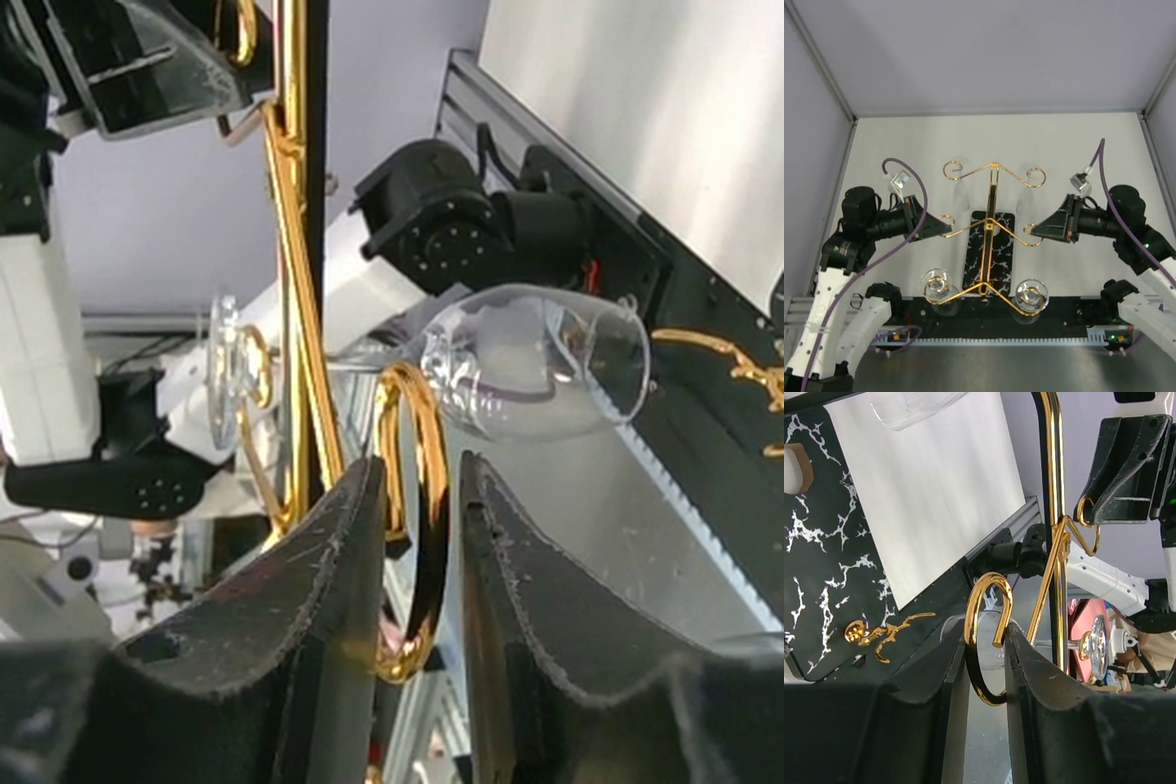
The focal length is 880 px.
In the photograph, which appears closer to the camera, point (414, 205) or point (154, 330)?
point (414, 205)

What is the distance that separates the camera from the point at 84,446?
559 millimetres

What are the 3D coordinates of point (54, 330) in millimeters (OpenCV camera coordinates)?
(-187, -35, 498)

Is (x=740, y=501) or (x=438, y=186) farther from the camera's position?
(x=438, y=186)

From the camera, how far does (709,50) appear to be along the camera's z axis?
0.455m

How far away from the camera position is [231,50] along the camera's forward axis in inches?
11.22

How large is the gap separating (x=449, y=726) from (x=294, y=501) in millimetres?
656

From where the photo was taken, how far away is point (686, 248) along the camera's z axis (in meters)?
0.487

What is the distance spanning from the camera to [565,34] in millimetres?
605

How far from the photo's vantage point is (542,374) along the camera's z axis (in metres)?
0.400

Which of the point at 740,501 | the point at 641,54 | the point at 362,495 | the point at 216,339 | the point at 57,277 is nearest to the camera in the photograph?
the point at 362,495

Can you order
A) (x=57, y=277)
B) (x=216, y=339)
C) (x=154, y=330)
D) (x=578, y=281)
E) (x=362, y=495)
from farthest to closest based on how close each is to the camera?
(x=154, y=330) > (x=578, y=281) > (x=57, y=277) > (x=216, y=339) > (x=362, y=495)

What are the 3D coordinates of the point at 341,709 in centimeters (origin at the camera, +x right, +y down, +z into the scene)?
(-0.4, 2.5, 7.2)

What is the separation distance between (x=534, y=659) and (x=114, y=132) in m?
0.300

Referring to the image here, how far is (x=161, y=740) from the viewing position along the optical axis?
0.120 feet

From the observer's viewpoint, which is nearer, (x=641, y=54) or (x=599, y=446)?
(x=641, y=54)

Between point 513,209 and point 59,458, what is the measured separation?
12.71 inches

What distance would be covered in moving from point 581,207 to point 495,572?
504 millimetres

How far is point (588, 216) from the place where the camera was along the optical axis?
56.2cm

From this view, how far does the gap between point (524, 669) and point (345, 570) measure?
0.034 metres

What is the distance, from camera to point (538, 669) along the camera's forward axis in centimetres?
6.6

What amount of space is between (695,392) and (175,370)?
1.080 ft

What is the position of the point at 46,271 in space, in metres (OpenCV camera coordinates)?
(-0.183, -0.064, 0.473)
